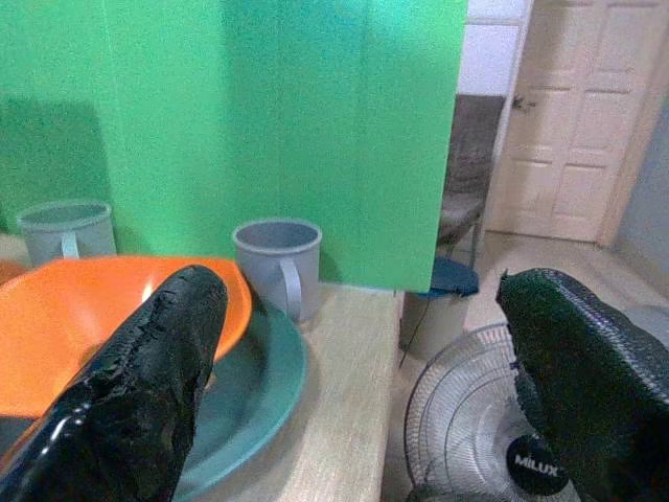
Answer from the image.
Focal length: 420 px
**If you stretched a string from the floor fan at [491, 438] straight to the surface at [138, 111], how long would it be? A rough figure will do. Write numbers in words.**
Seventy-two centimetres.

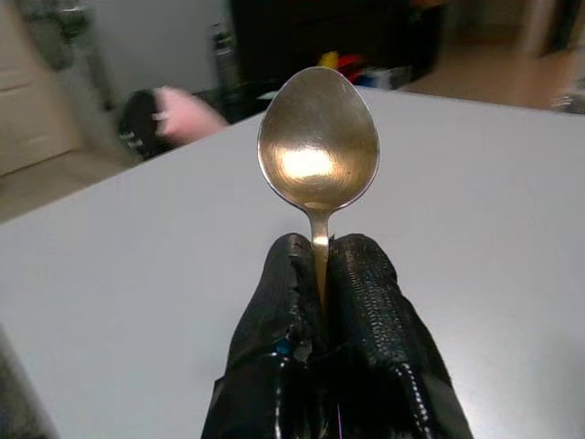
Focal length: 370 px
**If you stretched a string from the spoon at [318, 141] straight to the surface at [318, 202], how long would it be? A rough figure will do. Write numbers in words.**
Two centimetres.

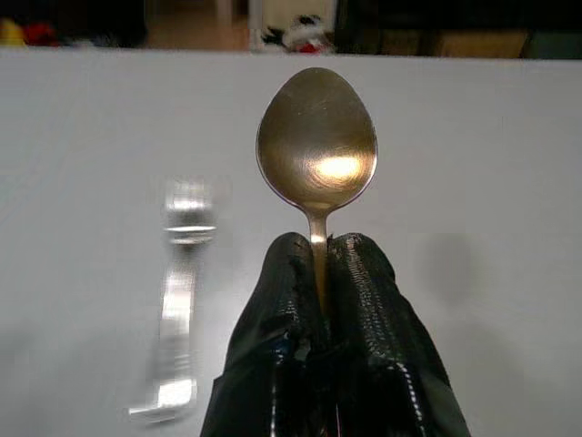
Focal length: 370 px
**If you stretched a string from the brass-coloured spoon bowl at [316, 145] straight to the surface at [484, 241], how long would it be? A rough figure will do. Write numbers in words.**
Twenty-one centimetres.

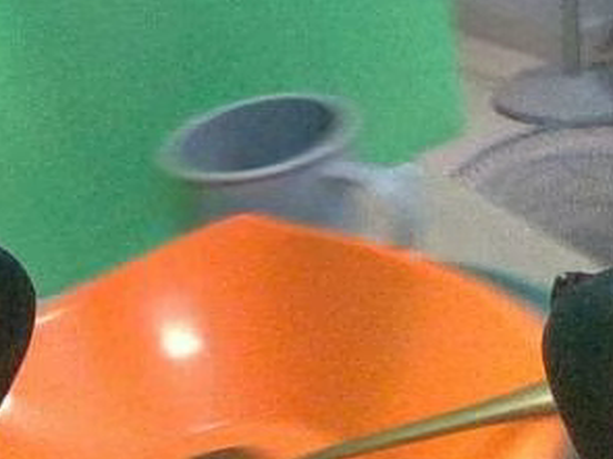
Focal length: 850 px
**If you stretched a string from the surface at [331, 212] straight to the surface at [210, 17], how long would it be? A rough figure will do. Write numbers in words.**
Thirteen centimetres.

